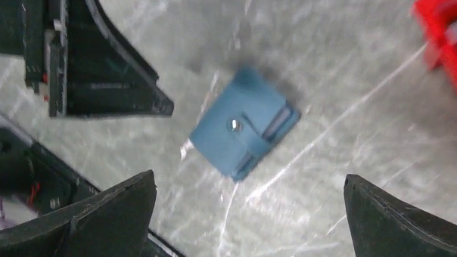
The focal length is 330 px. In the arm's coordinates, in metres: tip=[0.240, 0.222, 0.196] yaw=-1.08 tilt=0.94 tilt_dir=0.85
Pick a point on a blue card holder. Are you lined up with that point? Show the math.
Blue card holder: at (251, 117)
Spot straight below the gripper: (340, 155)
Offset right in the image ~ -0.083 m
Offset up in the image ~ 0.038 m
Image right, in the arm's axes = (cos(yaw), sin(yaw)) = (cos(-1.08), sin(-1.08)) = (0.471, -0.882)
Image up, in the arm's axes = (-sin(yaw), cos(yaw)) = (0.882, 0.471)
Move = offset right * image right + offset up * image up = -0.083 * (0.471, -0.882) + 0.038 * (0.882, 0.471) = (-0.006, 0.091) m
Target = tip + move = (0.240, 0.222) + (-0.006, 0.091) = (0.234, 0.313) m
Length of the move = sqrt((-0.006)**2 + 0.091**2) = 0.091 m
Lined up (within 0.02 m)? 0.091 >= 0.02, so no
